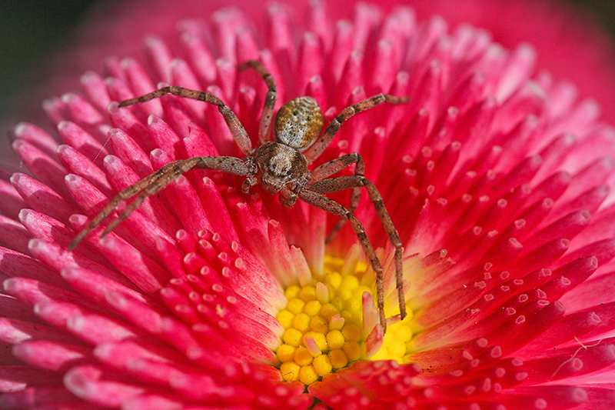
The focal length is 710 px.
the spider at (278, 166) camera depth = 0.041 m
